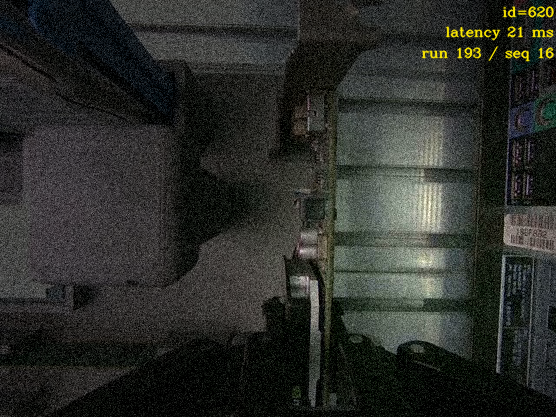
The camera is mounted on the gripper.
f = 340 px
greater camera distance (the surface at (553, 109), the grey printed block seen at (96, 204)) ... surface at (553, 109)
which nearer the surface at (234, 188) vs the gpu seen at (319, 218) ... gpu seen at (319, 218)
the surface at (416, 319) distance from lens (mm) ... 207
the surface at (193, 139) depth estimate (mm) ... 172
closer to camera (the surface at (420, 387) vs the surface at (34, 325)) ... surface at (420, 387)
